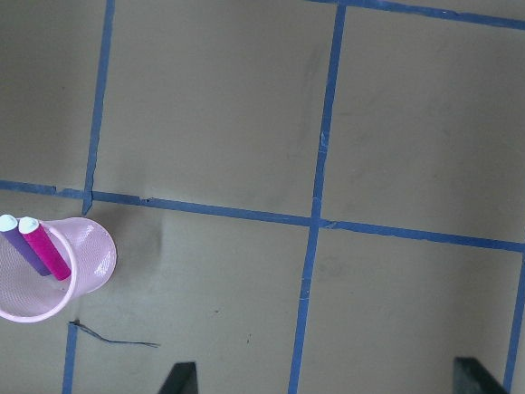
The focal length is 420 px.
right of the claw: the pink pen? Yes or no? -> No.
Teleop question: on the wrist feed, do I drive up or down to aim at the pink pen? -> Up.
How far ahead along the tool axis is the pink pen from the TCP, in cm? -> 18.1 cm.
